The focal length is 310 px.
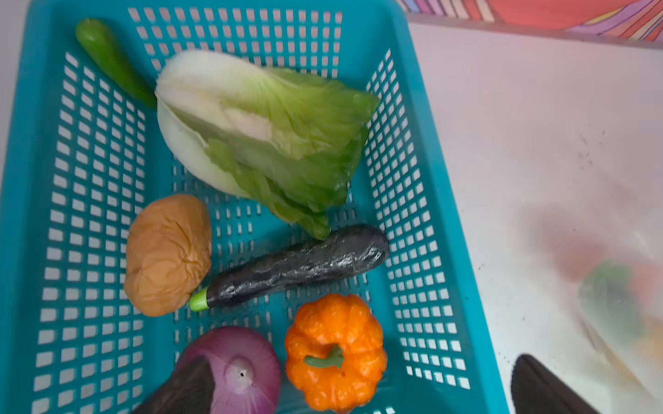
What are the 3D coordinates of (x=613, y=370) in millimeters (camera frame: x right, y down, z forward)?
(290, 157, 291)

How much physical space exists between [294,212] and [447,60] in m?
0.294

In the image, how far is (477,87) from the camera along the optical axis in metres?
0.375

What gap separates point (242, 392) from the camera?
0.680ft

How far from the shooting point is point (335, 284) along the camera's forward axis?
291 millimetres

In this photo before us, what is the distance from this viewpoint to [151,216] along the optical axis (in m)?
0.232

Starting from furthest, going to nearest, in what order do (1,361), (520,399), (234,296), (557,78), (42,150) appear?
(557,78), (234,296), (42,150), (1,361), (520,399)

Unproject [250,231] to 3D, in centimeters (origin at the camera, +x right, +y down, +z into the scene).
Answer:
(-7.4, 2.1, 29.9)

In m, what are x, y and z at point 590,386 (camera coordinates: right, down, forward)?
(0.258, 0.167, 0.286)

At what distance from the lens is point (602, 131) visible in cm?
37.7

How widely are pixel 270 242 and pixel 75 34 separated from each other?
0.658 feet

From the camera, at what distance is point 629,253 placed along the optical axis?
13.01 inches

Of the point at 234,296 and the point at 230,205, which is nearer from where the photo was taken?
the point at 234,296

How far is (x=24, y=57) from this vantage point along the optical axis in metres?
0.207

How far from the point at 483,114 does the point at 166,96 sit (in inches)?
13.26

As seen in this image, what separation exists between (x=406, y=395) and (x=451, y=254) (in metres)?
0.129

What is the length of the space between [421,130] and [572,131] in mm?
290

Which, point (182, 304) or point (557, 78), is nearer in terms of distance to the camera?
point (182, 304)

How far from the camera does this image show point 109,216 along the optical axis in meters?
0.242

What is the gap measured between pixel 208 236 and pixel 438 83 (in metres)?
0.306

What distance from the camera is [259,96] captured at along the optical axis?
24.1cm

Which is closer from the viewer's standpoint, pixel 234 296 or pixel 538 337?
pixel 234 296

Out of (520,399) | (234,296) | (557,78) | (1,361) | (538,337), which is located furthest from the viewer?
(557,78)
